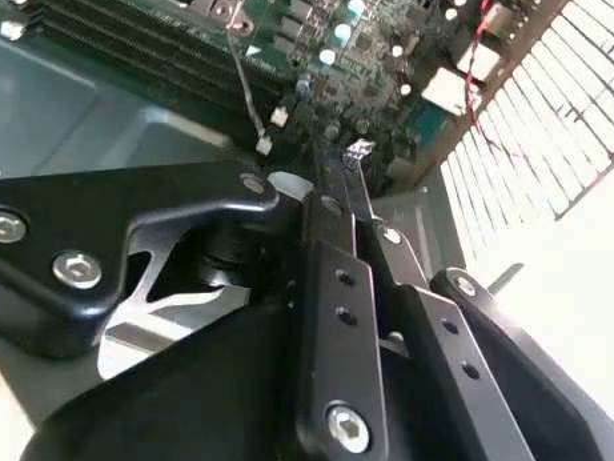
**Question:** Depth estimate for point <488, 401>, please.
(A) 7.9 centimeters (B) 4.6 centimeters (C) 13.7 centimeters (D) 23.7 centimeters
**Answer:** (A)

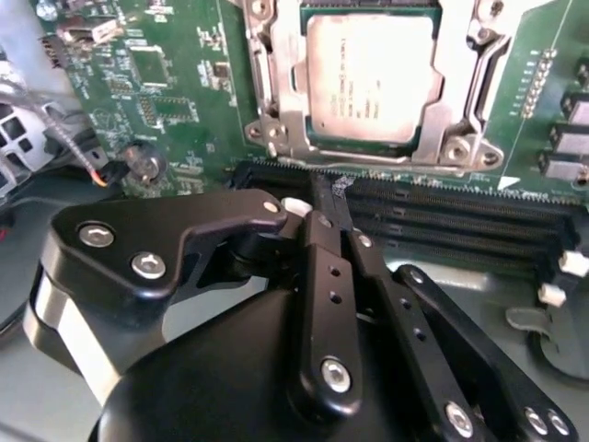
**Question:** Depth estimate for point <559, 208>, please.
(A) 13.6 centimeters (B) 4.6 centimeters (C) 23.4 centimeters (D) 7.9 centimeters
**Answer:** (A)

